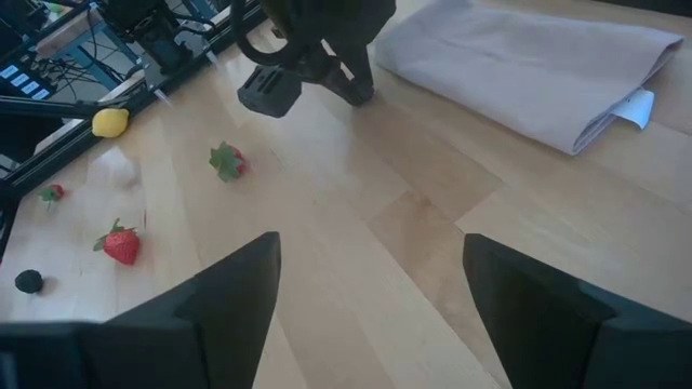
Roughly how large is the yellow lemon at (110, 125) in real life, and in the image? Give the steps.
Real size ≈ 4.7 cm
Endpoints: (110, 108), (110, 137)
Apparent size = 137 − 108 = 29 px
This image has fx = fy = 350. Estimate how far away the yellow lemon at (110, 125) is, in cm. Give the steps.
Depth = focal length × real size ÷ apparent size = 350 × 4.7 ÷ 29 = 56.7 cm
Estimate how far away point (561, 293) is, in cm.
6.9
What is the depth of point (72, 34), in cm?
154.0
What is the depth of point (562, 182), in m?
0.231
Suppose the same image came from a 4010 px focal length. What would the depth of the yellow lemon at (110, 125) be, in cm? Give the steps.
Depth = focal length × real size ÷ apparent size = 4010 × 4.7 ÷ 29 = 649.9 cm
